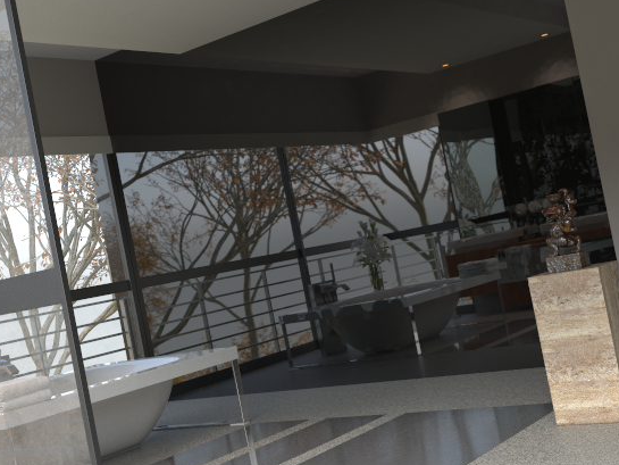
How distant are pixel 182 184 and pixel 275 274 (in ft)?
3.74

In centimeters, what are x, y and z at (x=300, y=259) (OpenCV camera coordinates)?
(-7, 21, 762)

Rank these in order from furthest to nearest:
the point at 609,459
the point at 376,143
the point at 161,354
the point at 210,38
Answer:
the point at 161,354
the point at 210,38
the point at 376,143
the point at 609,459

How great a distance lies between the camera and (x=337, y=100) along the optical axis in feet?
24.0

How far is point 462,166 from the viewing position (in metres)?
6.85

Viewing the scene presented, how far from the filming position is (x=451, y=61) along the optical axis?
269 inches

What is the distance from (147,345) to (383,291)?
93.2 inches

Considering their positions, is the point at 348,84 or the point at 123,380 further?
the point at 348,84

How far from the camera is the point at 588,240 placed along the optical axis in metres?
6.45

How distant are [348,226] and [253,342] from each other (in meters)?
1.28

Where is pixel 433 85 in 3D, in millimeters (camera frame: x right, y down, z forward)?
(825, -985, 6917)

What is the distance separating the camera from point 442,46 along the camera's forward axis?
6.86 metres

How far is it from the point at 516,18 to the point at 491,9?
0.59 feet

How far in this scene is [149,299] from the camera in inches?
335

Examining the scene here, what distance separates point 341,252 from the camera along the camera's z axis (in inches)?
292

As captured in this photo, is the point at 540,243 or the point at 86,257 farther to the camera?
the point at 86,257

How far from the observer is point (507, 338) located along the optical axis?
6788 mm

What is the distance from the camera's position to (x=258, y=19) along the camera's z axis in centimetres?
753

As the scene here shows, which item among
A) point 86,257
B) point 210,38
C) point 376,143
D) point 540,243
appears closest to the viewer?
point 540,243

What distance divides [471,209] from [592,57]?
1.22 meters

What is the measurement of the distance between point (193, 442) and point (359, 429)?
1.13 m

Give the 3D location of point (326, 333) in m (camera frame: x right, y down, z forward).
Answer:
(0.12, 0.75, 7.55)
